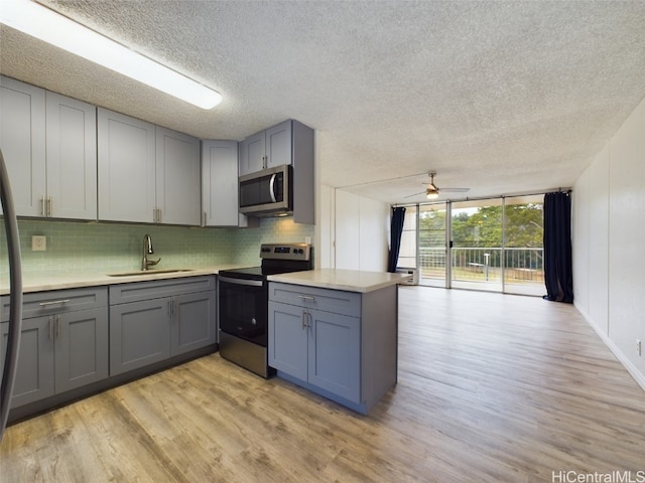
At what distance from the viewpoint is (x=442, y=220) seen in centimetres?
727

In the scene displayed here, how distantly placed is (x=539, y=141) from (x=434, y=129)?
1332 mm

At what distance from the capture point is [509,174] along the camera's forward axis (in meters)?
4.56

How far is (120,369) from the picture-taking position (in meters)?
2.25

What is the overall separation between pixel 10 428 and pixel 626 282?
4944mm

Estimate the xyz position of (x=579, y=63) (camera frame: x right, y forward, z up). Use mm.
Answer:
(1671, 1780, 1154)

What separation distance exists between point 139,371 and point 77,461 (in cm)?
93

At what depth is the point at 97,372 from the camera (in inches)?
83.9

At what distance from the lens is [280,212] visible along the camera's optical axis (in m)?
2.89

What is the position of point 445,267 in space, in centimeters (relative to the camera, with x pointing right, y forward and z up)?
(321, 713, -67)

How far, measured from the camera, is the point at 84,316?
2068 mm

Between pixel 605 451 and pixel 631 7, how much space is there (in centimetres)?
238

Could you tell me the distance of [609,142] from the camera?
10.1 feet

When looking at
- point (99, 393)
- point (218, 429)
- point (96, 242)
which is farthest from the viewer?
point (96, 242)

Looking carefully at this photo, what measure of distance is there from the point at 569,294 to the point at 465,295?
1852mm

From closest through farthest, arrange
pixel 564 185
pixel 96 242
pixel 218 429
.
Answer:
pixel 218 429 → pixel 96 242 → pixel 564 185

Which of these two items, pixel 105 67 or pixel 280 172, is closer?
pixel 105 67

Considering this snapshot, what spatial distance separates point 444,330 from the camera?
370cm

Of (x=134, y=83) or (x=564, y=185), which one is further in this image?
(x=564, y=185)

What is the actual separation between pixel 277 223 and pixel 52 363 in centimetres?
214

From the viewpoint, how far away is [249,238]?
3.52m

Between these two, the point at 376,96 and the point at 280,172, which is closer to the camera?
the point at 376,96

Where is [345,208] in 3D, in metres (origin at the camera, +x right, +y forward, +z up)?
(0.52, 6.32, 0.76)
